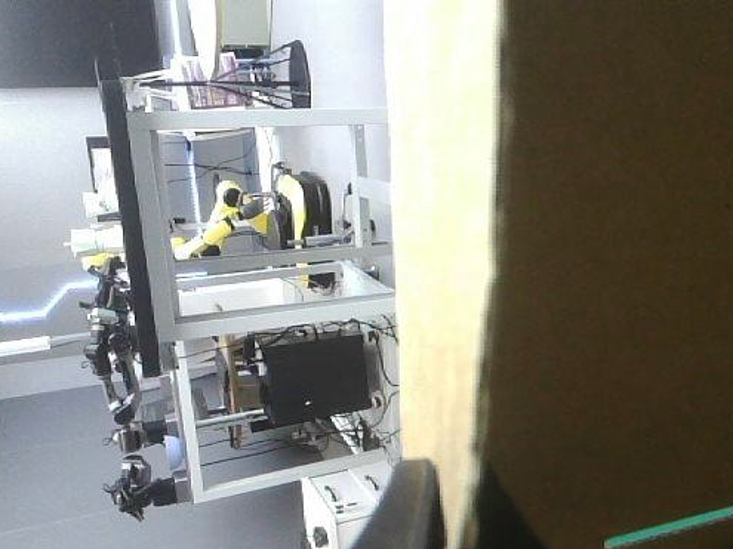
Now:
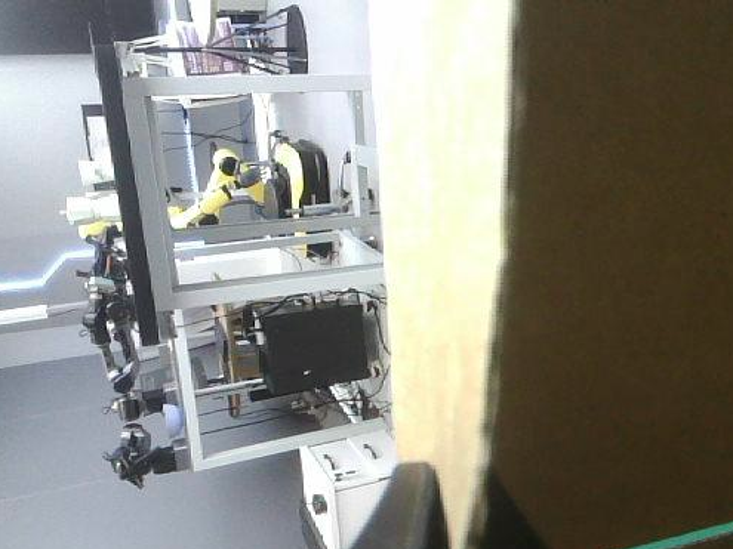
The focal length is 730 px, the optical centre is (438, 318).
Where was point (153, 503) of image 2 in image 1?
[153, 536]
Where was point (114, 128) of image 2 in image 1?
[119, 160]
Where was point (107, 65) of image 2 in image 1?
[113, 99]
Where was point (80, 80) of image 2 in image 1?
[86, 113]
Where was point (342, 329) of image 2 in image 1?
[344, 359]
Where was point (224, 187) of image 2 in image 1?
[227, 218]
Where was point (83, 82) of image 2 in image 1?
[89, 115]
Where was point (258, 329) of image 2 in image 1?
[259, 359]
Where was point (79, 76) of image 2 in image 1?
[85, 109]
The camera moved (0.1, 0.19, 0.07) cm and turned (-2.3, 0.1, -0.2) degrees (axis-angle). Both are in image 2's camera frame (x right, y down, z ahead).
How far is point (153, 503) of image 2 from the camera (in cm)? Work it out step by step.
Match in image 1: (153, 536)
Lens distortion: small
With the camera's turn undone = (153, 536) rotated by (2.3, -0.1, 0.2) degrees = (154, 504)
Shift in x = 154 − 153 = 1 px, too small to triangulate
Depth by eye ≈ 279.5 cm
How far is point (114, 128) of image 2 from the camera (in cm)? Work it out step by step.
Match in image 1: (119, 160)
Lens distortion: small
With the camera's turn undone = (119, 160) rotated by (2.3, -0.1, 0.2) degrees = (115, 128)
Shift in x = 115 − 114 = 1 px, too small to triangulate
Depth by eye ≈ 141.5 cm
